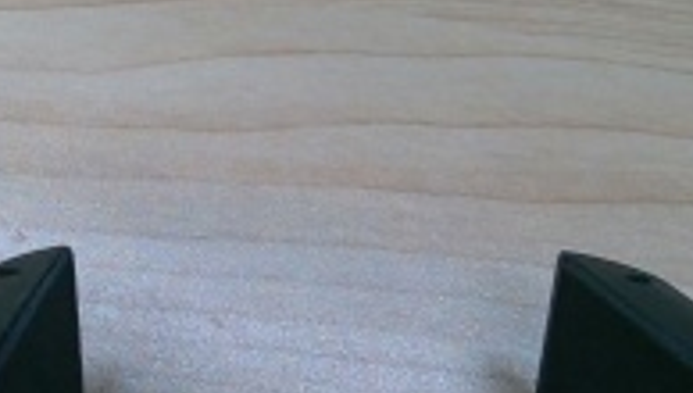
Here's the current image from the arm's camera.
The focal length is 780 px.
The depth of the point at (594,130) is 14 cm.
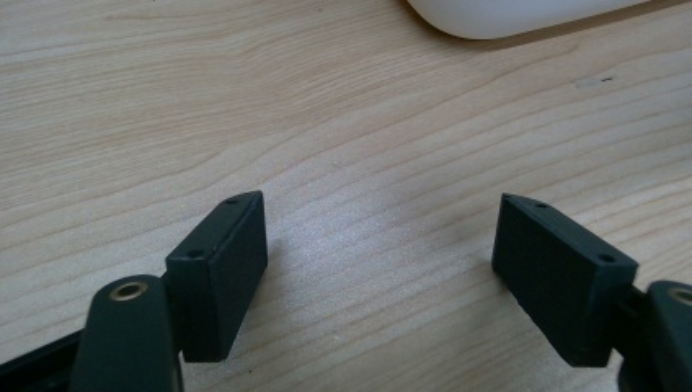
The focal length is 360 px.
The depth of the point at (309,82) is 14 cm.
